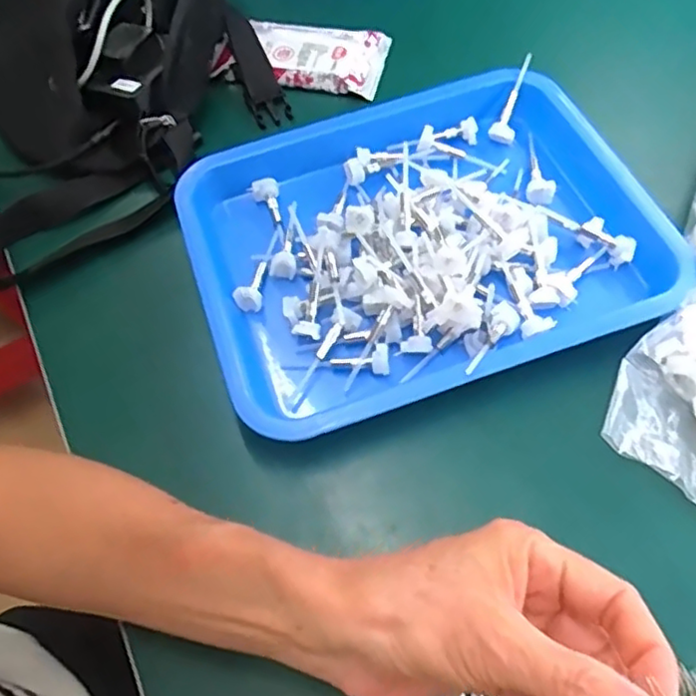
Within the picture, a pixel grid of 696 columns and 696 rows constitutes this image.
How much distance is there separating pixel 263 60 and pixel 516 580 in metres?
0.45

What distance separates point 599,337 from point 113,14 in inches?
16.34

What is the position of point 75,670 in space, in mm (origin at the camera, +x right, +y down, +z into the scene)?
(-180, 212, 438)

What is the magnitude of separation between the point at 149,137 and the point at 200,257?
0.12m

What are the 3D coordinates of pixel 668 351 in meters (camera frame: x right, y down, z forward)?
(0.177, 0.001, 0.370)

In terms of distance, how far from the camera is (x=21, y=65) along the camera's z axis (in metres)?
0.57

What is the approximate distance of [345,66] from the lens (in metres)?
0.52

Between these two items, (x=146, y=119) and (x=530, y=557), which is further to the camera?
(x=146, y=119)

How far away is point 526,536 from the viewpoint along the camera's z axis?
0.843ft

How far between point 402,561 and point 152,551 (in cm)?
10.8

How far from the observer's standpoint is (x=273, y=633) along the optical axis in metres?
0.26

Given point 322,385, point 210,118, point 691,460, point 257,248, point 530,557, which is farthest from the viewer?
point 210,118

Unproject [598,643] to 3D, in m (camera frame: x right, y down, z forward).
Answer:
(0.094, 0.111, 0.256)

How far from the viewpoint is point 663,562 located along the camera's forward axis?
34.3 cm

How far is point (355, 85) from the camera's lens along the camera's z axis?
516 mm

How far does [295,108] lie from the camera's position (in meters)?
0.52

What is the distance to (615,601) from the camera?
0.24 metres

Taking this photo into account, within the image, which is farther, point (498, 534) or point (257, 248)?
point (257, 248)

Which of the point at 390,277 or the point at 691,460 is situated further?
the point at 390,277

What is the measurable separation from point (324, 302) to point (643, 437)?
0.628 feet

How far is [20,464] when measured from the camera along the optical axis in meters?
0.32

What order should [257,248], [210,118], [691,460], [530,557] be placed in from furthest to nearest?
[210,118] > [257,248] > [691,460] > [530,557]

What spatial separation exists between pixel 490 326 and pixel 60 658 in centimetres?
35.6
